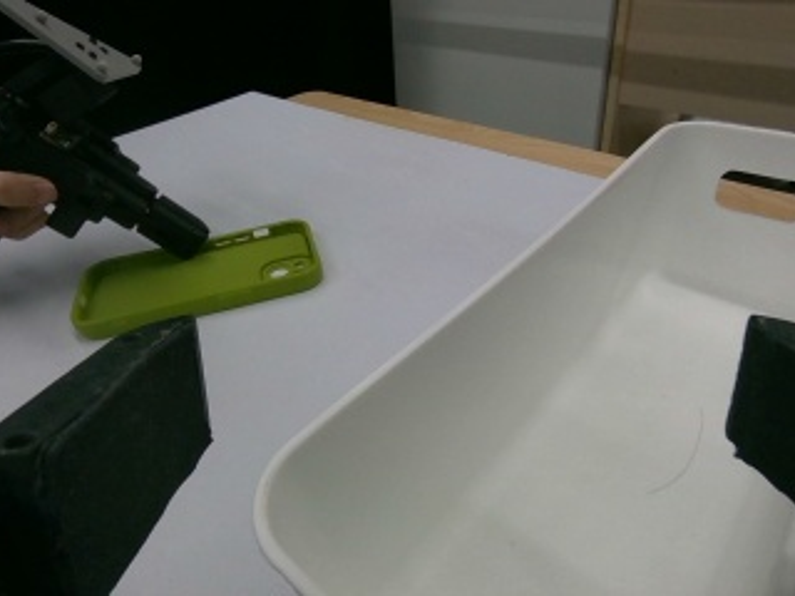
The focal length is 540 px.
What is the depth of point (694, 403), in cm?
24.3
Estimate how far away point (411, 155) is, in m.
0.51
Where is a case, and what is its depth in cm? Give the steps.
Position in the image: (199, 281)
Opposite edges: (74, 306), (315, 249)
Apparent span = √((315 − 74)² + (306 − 249)²) = 248 px
Real span ≈ 15.2 cm
Depth = focal length × real span / apparent span = 540 × 15.2 / 248 = 33.1 cm
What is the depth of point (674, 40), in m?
1.29
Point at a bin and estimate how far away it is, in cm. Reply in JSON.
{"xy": [637, 373], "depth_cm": 26.0}
